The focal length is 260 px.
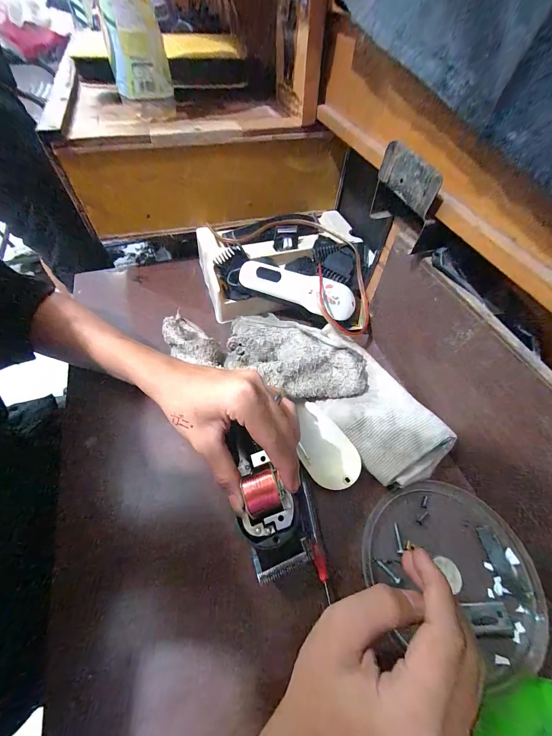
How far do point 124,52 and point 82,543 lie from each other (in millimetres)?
494

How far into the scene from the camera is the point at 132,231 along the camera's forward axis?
0.367 m

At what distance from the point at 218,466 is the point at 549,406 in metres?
0.235

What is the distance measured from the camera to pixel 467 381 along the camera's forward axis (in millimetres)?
233

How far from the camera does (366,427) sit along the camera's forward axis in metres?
0.269

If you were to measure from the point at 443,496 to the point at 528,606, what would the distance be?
0.088 meters

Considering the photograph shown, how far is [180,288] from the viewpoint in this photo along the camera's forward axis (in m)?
0.400

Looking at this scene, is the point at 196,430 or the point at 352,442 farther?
the point at 352,442

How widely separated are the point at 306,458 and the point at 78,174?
0.409 meters

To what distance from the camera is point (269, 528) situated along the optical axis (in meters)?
0.208

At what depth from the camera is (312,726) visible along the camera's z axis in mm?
134

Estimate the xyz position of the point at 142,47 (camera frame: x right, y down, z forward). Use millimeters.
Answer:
(-138, -330, 271)

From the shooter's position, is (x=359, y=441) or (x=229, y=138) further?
(x=229, y=138)

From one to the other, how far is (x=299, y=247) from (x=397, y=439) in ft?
0.915

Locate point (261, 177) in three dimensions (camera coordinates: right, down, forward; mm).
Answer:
(-21, -267, 371)

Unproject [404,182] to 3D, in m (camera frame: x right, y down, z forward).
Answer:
(0.105, -0.152, 0.215)

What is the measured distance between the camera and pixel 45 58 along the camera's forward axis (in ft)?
2.330

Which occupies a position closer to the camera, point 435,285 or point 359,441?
point 435,285

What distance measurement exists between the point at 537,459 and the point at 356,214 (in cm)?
39.0

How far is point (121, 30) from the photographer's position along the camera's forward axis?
0.867 ft

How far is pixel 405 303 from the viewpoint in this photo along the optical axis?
278 mm
